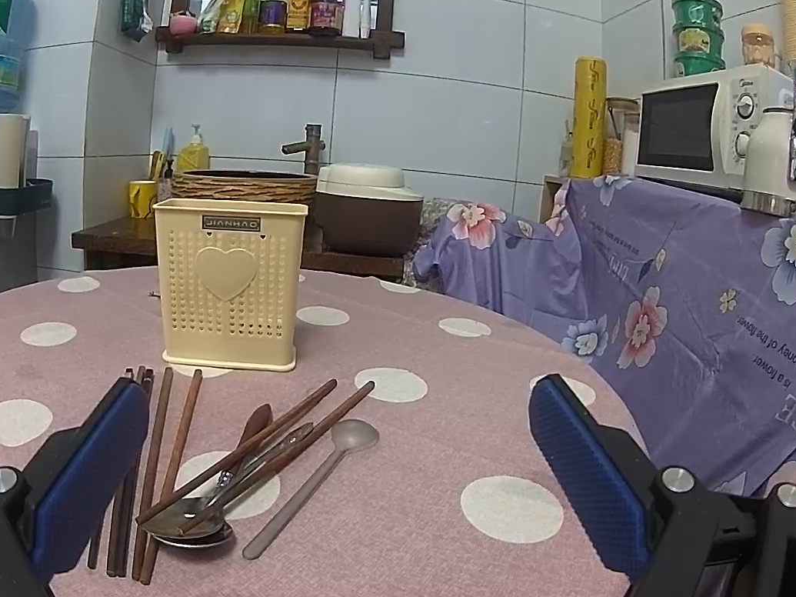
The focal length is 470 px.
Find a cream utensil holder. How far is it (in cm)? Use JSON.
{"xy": [229, 282], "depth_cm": 42.8}
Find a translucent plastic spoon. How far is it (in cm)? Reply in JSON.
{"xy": [316, 478], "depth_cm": 28.7}
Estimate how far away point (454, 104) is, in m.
1.387
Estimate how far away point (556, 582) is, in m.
0.188
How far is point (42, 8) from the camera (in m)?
0.974
